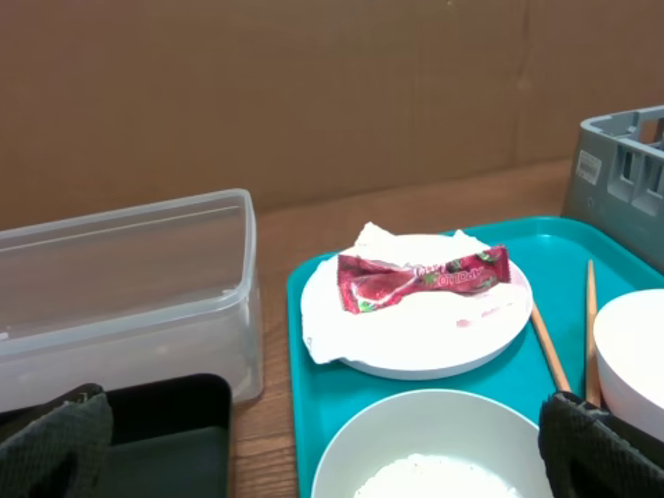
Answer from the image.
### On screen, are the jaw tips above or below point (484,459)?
above

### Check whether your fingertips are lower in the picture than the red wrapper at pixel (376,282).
yep

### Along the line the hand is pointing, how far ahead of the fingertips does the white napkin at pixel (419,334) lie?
8.3 inches

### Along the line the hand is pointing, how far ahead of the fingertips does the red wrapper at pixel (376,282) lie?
9.6 inches

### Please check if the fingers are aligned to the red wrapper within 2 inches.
nope

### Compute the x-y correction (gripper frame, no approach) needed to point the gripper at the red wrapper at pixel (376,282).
right by 1.5 inches and down by 4.4 inches

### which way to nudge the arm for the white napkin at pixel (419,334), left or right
right

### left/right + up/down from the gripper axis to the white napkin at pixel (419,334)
right by 2.7 inches and down by 5.4 inches

